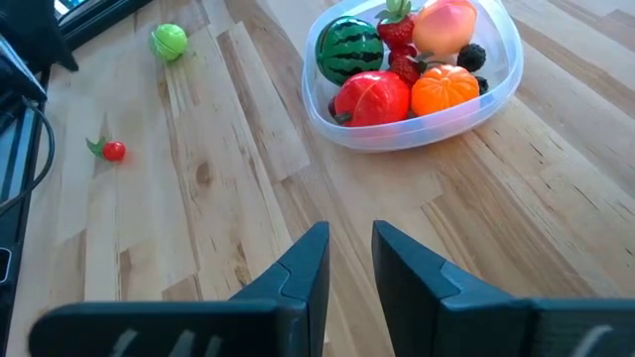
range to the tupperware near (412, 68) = 28.1 centimetres
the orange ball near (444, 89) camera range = 25.8 centimetres
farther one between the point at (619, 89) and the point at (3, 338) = The point at (3, 338)
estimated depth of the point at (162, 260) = 31.3 centimetres
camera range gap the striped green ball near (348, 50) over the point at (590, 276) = 8.8 centimetres
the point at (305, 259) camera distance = 7.6 centimetres
